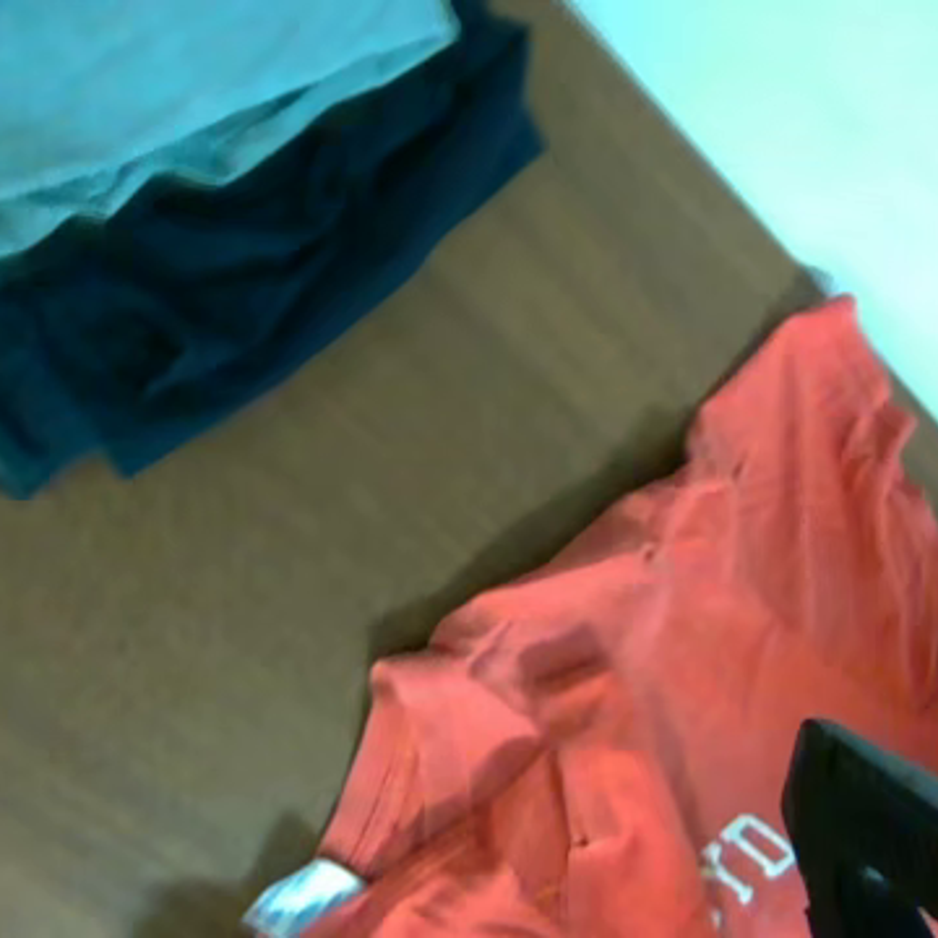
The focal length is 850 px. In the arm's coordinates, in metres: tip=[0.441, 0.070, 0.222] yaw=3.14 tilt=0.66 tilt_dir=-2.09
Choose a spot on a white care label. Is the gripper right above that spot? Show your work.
White care label: pixel (321, 884)
Spot straight below the gripper: (156, 623)
Offset right in the picture ~ 0.063 m
Offset up in the picture ~ -0.098 m
Picture right, in the arm's axes = (cos(yaw), sin(yaw)) = (cos(3.14), sin(3.14)) = (-1.000, 0.002)
Picture up, in the arm's axes = (-sin(yaw), cos(yaw)) = (-0.002, -1.000)
Move = offset right * picture right + offset up * picture up = 0.063 * (-1.000, 0.002) + (-0.098) * (-0.002, -1.000) = (-0.063, 0.098) m
New position = tip + move = (0.441, 0.070) + (-0.063, 0.098) = (0.378, 0.168) m
Distance to move = sqrt((-0.063)**2 + 0.098**2) = 0.117 m
Lined up (within 0.02 m)? 0.117 >= 0.02, so no
